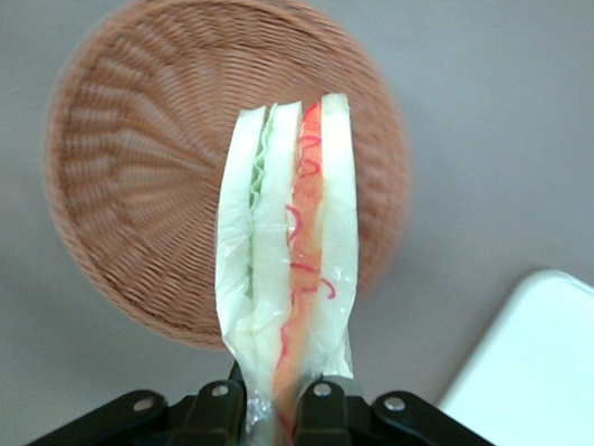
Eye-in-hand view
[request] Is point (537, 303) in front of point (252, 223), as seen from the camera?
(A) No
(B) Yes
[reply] A
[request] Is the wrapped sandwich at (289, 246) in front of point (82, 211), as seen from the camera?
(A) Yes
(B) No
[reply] A
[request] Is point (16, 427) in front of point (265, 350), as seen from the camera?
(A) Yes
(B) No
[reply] B
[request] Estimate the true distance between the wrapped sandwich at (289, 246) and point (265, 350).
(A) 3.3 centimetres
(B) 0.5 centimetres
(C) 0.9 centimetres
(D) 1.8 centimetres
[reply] A
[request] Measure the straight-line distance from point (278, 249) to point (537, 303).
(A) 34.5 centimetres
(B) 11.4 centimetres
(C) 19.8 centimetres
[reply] A
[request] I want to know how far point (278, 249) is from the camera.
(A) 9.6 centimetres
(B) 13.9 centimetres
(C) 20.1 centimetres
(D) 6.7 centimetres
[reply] B
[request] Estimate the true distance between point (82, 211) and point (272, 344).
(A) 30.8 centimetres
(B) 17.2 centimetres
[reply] A
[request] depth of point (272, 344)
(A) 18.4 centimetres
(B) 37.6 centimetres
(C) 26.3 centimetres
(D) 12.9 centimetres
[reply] D
